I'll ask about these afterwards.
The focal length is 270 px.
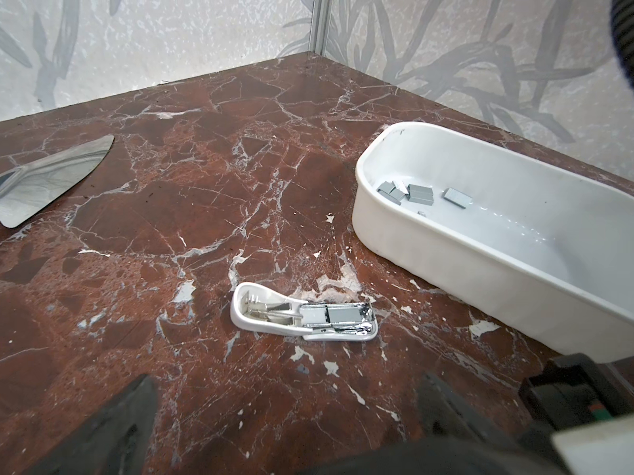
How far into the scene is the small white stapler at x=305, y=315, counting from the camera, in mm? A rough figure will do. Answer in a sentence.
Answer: From the viewpoint of this photo, the small white stapler at x=305, y=315 is 194 mm away.
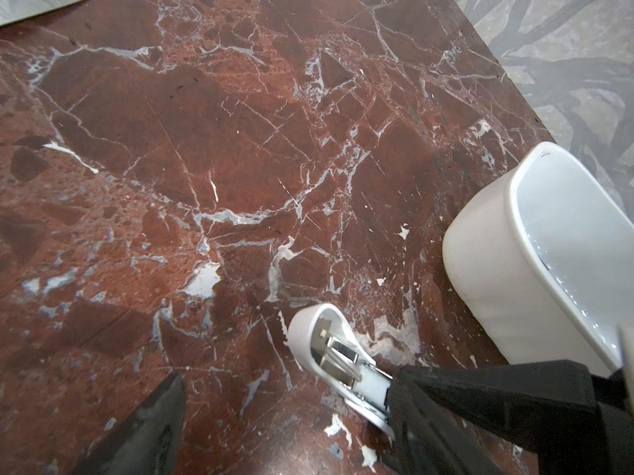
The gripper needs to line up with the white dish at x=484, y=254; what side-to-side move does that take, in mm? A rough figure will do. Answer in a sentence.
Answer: To be in line with the white dish at x=484, y=254, the fingertips should slide 130 mm to the right.
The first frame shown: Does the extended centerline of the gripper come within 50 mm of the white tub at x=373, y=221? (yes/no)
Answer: No.
